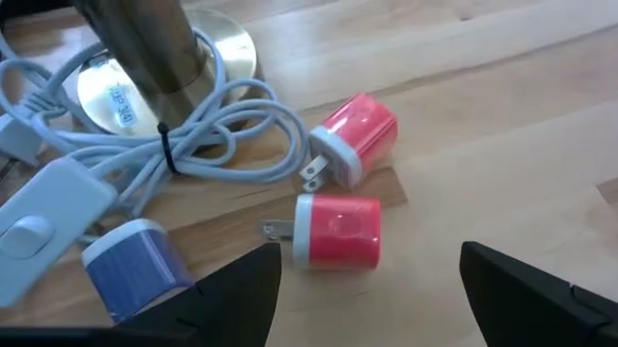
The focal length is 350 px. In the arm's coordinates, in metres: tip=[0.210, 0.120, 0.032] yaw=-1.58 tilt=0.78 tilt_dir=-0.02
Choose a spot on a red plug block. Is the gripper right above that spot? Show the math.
Red plug block: pixel (340, 228)
Going straight down, the gripper lands at: (367, 275)
Error right in the picture ≈ -0.011 m
Error up in the picture ≈ 0.016 m
Picture right, in the arm's axes = (cos(yaw), sin(yaw)) = (cos(-1.58), sin(-1.58)) = (-0.009, -1.000)
Picture up, in the arm's axes = (-sin(yaw), cos(yaw)) = (1.000, -0.009)
Move = error right × picture right + error up × picture up = -0.011 × (-0.009, -1.000) + 0.016 × (1.000, -0.009) = (0.016, 0.011) m
Target = tip + move = (0.210, 0.120) + (0.016, 0.011) = (0.226, 0.131) m
Length of the move = √(0.016² + 0.011²) = 0.019 m
Lined up (within 0.02 m)? 0.019 < 0.02, so yes
